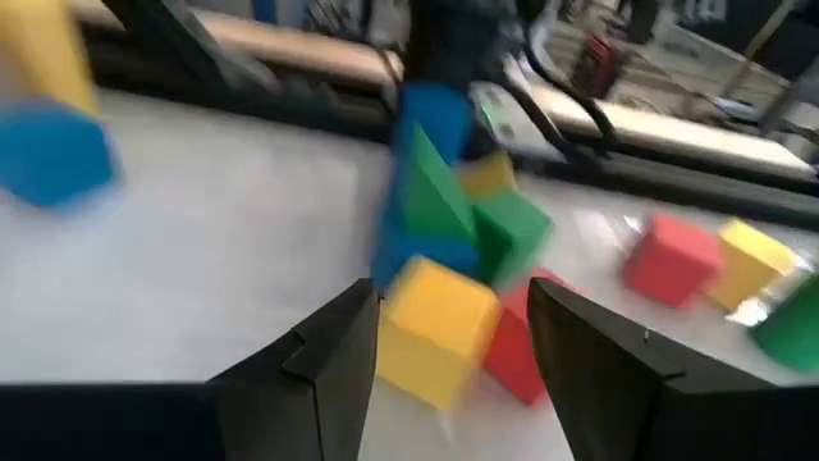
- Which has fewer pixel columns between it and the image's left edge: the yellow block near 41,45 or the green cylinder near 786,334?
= the yellow block
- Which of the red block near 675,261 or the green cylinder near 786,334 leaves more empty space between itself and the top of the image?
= the green cylinder
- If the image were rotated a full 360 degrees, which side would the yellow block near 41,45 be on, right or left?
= left
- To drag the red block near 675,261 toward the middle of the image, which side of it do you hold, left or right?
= left
